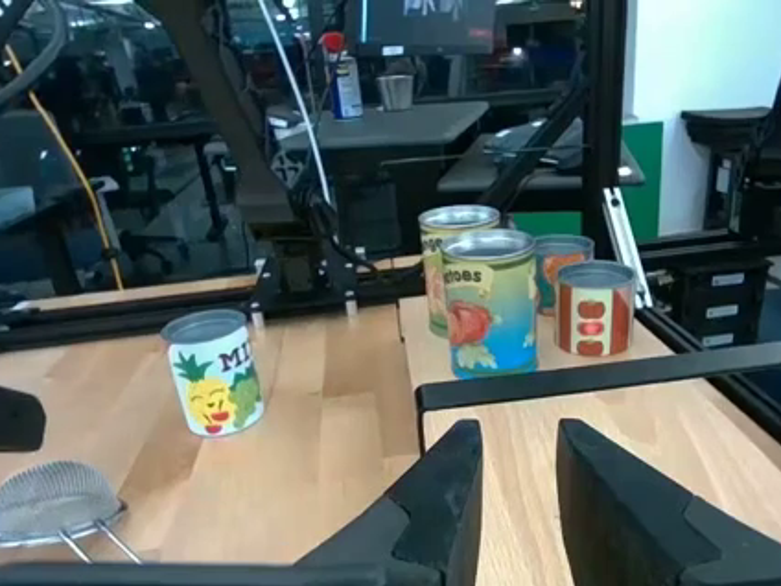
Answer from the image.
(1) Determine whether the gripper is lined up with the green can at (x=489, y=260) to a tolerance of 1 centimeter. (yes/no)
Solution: No
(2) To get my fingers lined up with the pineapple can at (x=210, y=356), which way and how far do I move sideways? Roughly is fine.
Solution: Left 20 centimeters
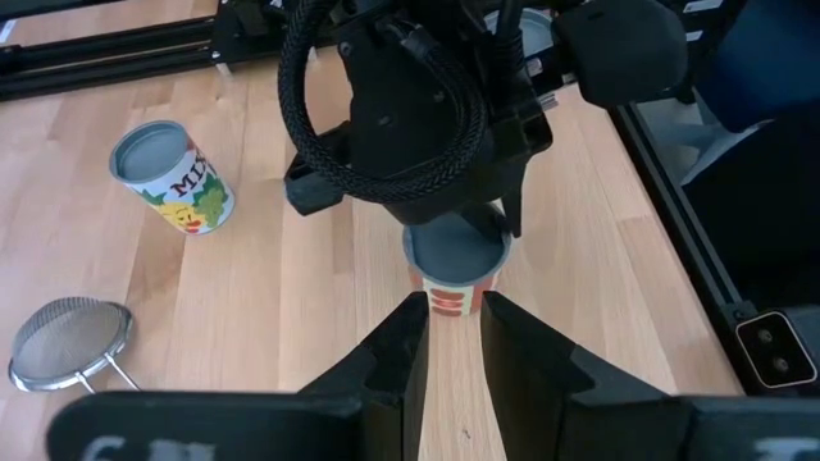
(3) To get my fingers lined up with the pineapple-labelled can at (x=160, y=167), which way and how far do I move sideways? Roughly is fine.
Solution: Left 21 centimeters
